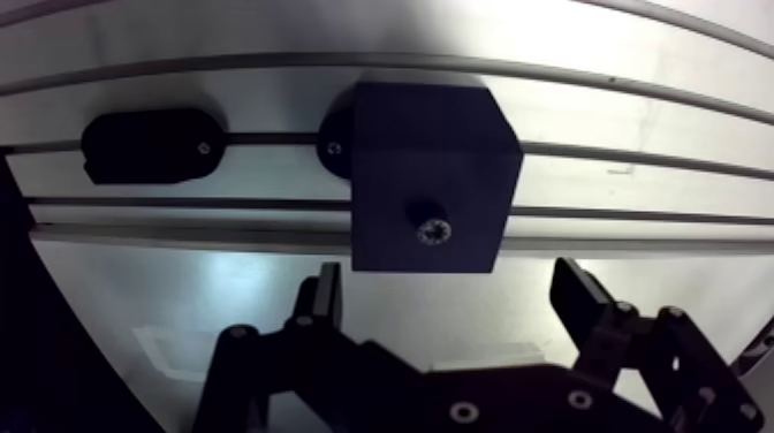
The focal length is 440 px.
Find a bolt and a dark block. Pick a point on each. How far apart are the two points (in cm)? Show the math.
Bolt: at (432, 228), depth: about 20.2 cm
Dark block: at (432, 138), depth: about 18.8 cm
Difference in the image plane: about 3.9 cm
Depth difference = 20.2 - 18.8 = 1.4 cm
Distance = sqrt(difference in the image plane^2 + depth difference^2) = sqrt(3.9^2 + 1.4^2) = 4.1 cm
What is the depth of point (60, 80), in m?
0.229
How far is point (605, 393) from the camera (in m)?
0.080
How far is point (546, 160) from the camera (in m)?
0.263
